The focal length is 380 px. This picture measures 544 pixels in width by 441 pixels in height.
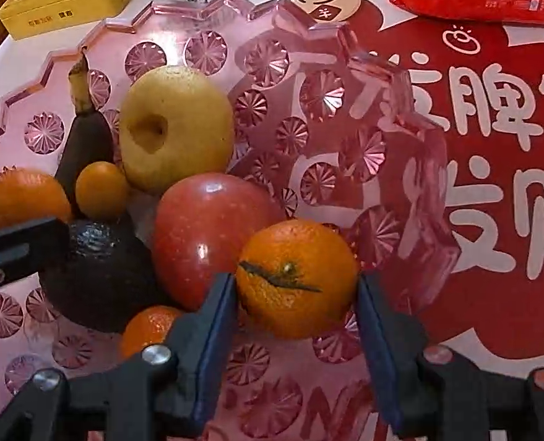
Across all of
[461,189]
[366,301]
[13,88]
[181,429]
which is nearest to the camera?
[181,429]

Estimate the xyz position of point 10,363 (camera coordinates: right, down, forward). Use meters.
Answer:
(-0.135, 0.077, 0.151)

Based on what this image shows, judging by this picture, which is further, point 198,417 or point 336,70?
point 336,70

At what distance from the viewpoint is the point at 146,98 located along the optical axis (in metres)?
0.178

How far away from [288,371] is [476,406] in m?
0.097

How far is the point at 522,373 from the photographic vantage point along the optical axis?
16.0 cm

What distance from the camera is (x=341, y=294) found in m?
0.110

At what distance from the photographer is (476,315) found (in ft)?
0.583

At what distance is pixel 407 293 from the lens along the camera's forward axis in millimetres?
128

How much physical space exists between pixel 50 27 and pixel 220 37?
0.283m

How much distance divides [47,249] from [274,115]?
0.144 metres

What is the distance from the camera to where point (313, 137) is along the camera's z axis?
20.1 centimetres

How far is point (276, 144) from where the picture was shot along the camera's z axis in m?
0.215

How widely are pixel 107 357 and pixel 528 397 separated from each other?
18.6cm

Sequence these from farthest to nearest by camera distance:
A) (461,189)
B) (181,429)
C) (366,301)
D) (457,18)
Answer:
(457,18)
(461,189)
(366,301)
(181,429)

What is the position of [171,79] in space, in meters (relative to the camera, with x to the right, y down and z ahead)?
(-0.052, -0.070, 0.177)

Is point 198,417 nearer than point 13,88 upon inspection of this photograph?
Yes

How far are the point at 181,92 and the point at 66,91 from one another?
10.8cm

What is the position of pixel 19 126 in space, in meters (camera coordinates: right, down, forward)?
(-0.171, -0.058, 0.207)

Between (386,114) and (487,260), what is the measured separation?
4.06 inches

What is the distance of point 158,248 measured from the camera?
15.4cm

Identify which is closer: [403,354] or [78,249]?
[403,354]

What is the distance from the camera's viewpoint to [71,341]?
17.9cm
